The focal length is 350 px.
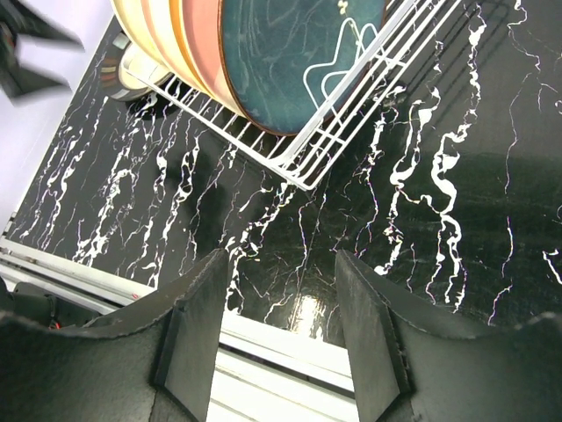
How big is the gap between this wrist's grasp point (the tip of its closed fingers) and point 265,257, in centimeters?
24.2

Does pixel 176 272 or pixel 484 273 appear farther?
pixel 176 272

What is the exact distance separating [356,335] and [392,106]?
33.5cm

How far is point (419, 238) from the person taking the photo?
0.328 metres

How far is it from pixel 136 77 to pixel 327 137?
373 millimetres

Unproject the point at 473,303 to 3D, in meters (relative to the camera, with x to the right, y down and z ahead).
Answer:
(0.162, 0.076, 0.291)

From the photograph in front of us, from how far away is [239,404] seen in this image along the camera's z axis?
0.343 meters

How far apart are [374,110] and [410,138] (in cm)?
5.8

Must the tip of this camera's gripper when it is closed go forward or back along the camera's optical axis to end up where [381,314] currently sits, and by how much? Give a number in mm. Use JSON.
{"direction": "back", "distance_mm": 67}

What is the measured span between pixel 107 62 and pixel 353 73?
0.547 metres

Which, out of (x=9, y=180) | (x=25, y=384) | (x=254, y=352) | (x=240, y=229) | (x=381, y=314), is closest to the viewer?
(x=25, y=384)

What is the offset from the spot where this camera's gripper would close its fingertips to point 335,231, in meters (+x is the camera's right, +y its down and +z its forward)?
(0.055, -0.002, 0.216)

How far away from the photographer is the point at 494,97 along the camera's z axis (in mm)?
344

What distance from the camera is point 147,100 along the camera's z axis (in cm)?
58.3

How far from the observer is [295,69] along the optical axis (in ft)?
1.105

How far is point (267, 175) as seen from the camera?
1.401 feet

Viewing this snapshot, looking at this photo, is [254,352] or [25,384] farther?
[254,352]

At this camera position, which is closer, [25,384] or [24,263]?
[25,384]

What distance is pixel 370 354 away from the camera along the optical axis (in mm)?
94

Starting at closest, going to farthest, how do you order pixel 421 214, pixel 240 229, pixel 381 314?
1. pixel 381 314
2. pixel 421 214
3. pixel 240 229

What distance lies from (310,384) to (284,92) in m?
0.283

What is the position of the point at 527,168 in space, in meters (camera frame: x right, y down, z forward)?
(0.221, -0.042, 0.310)

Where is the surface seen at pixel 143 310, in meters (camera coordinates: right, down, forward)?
(-0.034, 0.023, 0.083)

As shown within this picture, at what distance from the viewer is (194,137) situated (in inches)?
19.84

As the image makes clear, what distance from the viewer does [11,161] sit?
68.8 cm

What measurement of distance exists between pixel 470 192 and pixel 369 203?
9.5 centimetres

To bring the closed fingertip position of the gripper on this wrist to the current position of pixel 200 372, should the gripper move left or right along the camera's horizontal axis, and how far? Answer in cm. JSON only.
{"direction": "left", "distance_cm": 2.4}
